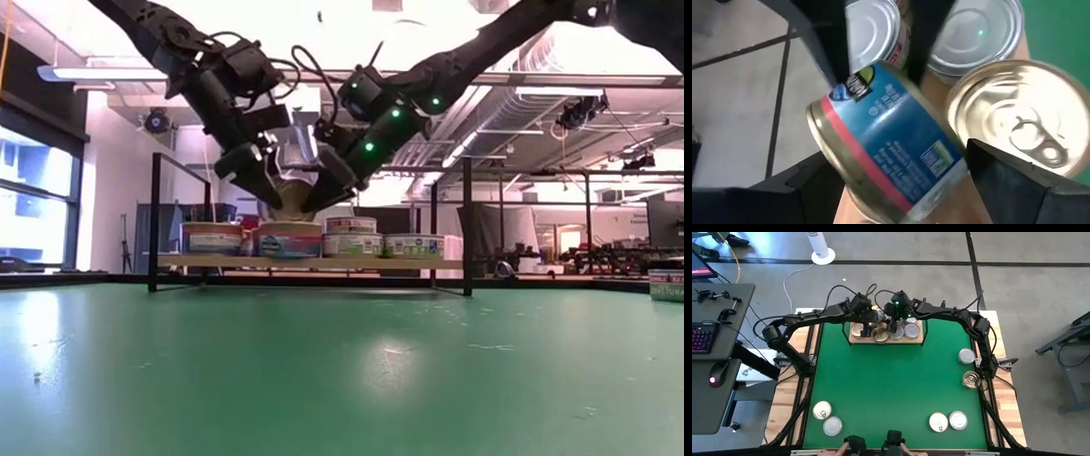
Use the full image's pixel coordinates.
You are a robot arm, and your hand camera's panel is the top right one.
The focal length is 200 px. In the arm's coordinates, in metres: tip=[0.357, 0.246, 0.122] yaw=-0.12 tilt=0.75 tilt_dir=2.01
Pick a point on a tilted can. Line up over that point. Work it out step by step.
Tilted can: pixel (891, 146)
Going straight down, the gripper lands at: (910, 148)
Gap right in the picture ≈ 0.004 m
Gap up in the picture ≈ -0.002 m
Picture right, in the arm's axes = (cos(yaw), sin(yaw)) = (cos(-0.12), sin(-0.12)) = (0.993, -0.120)
Picture up, in the arm's axes = (-sin(yaw), cos(yaw)) = (0.120, 0.993)
Move = gap right * picture right + gap up * picture up = 0.004 * (0.993, -0.120) + (-0.002) * (0.120, 0.993) = (0.004, -0.002) m
New position = tip + move = (0.357, 0.246) + (0.004, -0.002) = (0.361, 0.244) m
Length of the move = sqrt(0.004^2 + (-0.002)^2) = 0.004 m
Lined up already (within 0.02 m)? 0.004 < 0.02, so yes
